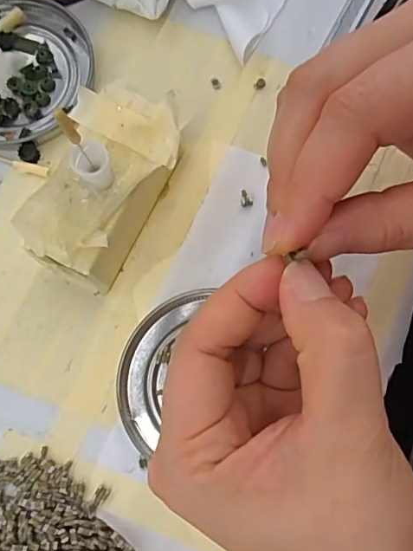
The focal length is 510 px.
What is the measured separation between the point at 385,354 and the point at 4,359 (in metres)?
0.172

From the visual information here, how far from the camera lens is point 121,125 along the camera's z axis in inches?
8.53

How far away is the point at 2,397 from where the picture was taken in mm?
226

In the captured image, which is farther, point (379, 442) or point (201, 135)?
point (201, 135)

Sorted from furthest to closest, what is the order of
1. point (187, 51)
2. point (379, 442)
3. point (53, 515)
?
point (187, 51)
point (53, 515)
point (379, 442)

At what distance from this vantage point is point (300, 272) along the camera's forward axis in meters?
0.144

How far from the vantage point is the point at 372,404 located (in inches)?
5.10

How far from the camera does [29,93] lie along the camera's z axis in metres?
0.257

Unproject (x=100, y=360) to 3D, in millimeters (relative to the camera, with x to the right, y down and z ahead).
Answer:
(-46, 39, 227)

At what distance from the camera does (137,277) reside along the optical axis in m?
0.233

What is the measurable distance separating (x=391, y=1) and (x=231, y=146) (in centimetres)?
11.2

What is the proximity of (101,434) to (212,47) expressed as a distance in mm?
194

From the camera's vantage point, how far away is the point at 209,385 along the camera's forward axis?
147 millimetres

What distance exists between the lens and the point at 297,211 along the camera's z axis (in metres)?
0.139

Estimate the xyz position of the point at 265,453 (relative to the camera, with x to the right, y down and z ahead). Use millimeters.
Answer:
(17, 52, 143)

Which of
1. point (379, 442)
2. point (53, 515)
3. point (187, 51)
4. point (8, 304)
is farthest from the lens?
point (187, 51)

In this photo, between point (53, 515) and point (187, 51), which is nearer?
point (53, 515)

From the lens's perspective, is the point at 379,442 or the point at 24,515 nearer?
the point at 379,442

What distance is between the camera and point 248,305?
0.492 feet

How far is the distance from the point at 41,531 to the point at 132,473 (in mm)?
41

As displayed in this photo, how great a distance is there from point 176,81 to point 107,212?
3.63 inches

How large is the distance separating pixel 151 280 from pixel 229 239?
4.1 centimetres

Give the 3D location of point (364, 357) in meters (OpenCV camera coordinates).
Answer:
(0.041, 0.022, 0.127)
